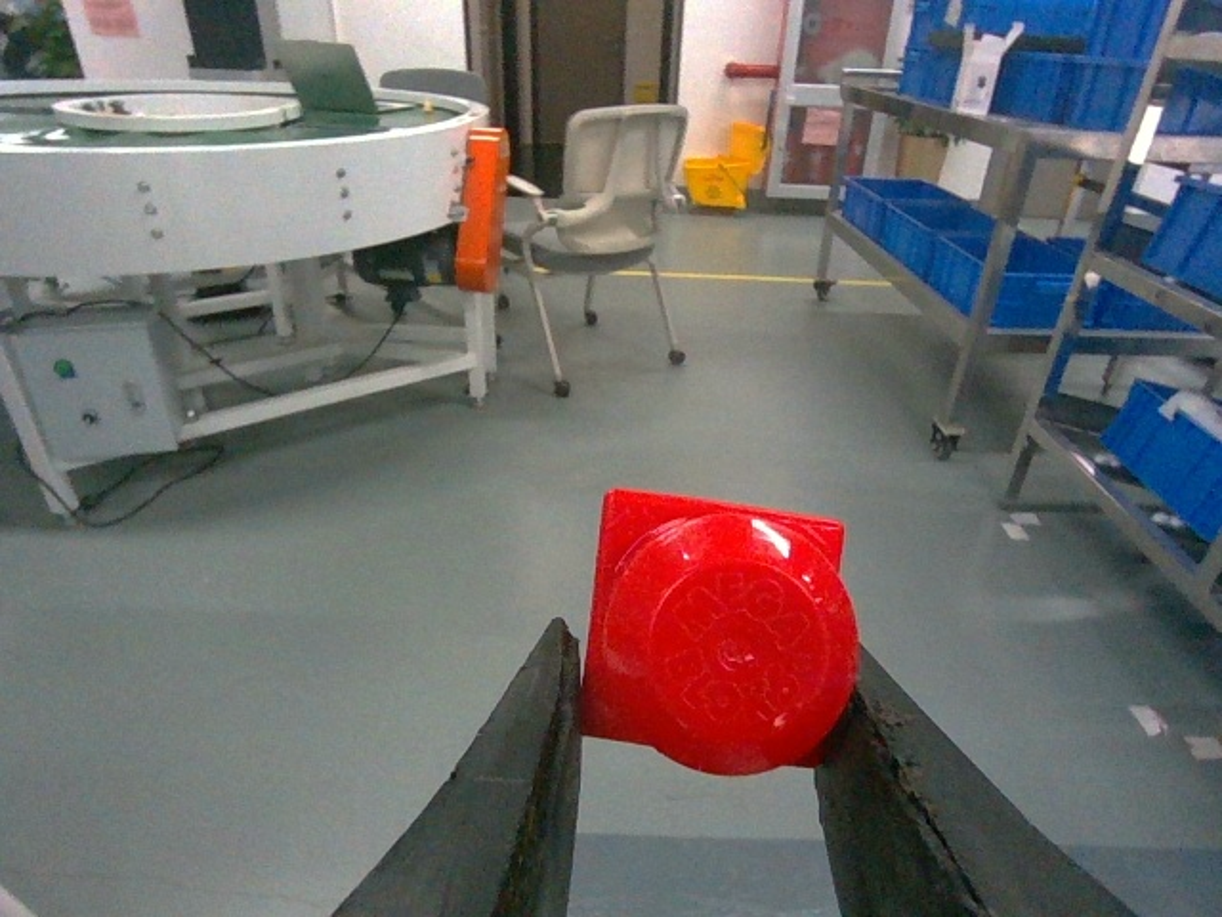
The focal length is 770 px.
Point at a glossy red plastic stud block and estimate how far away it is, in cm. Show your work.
Pixel: (722, 625)
Opposite edges: (709, 773), (739, 507)
Apparent span = √((739 - 709)² + (773 - 507)²) = 268 px
Actual span ≈ 2.8 cm
Distance = focal length × actual span / apparent span = 770 × 2.8 / 268 = 8.0 cm
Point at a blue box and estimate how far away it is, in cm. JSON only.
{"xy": [1173, 457], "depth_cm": 158.4}
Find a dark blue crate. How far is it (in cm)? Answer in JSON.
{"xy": [1186, 247], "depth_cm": 150.8}
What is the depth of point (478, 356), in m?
2.365
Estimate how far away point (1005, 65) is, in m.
2.311
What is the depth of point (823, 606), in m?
0.079
